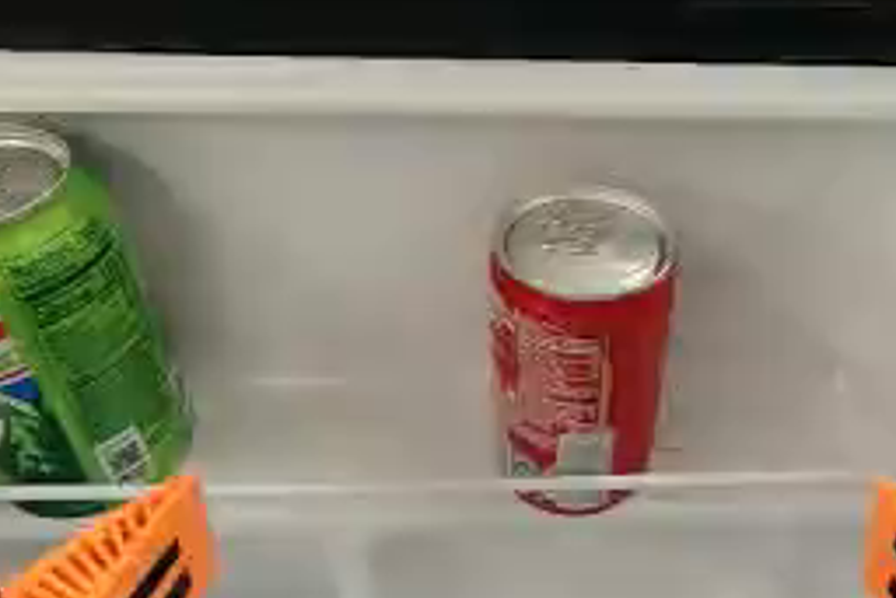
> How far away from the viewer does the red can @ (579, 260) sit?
About 23.9 cm
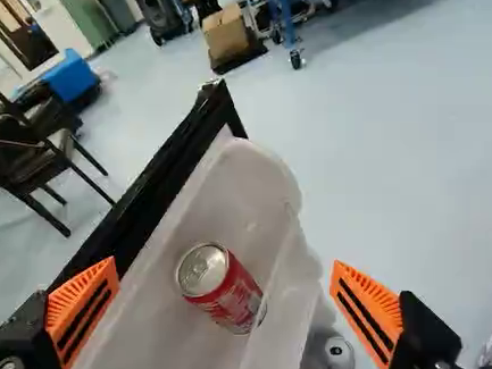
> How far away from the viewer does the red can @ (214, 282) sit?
About 22.2 cm
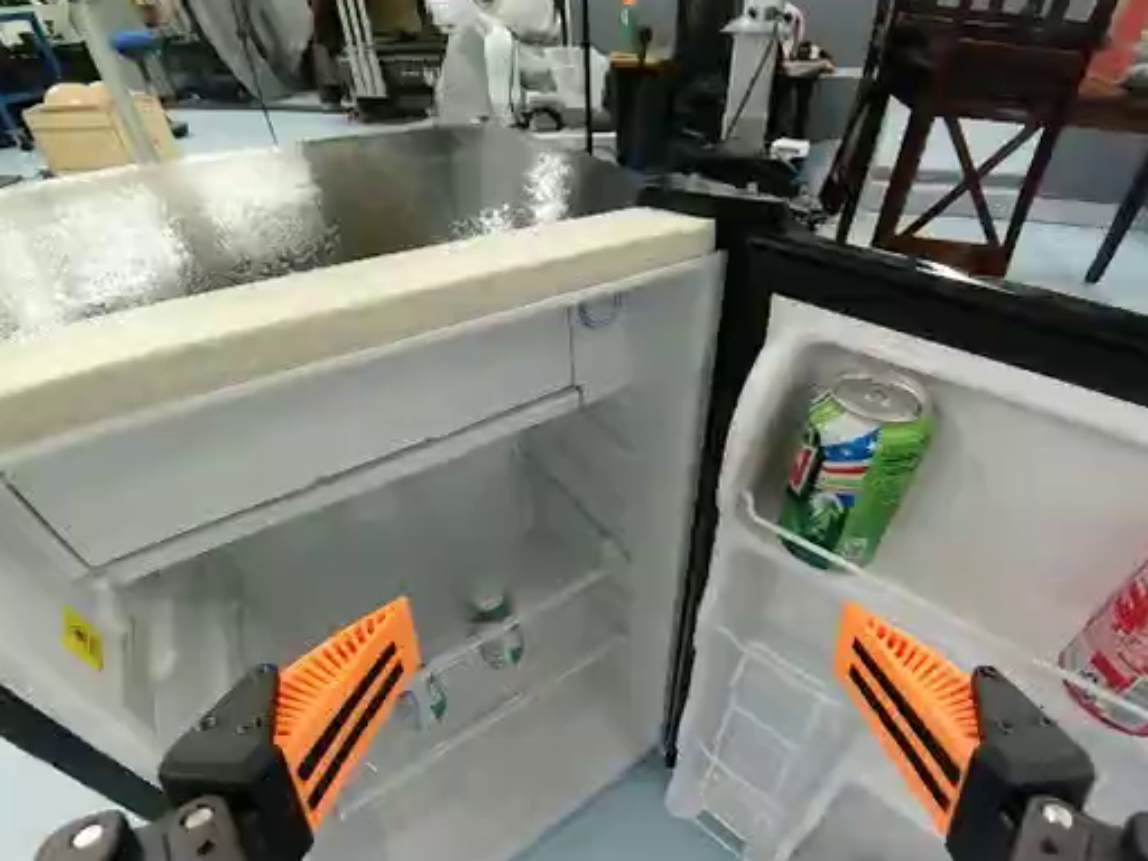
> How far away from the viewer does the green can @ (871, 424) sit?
About 27.4 cm
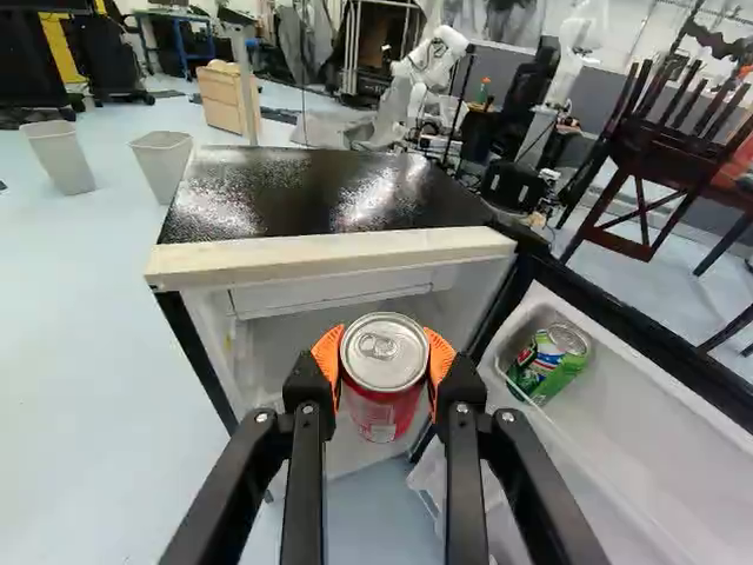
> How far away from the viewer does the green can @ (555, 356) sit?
About 33.9 cm
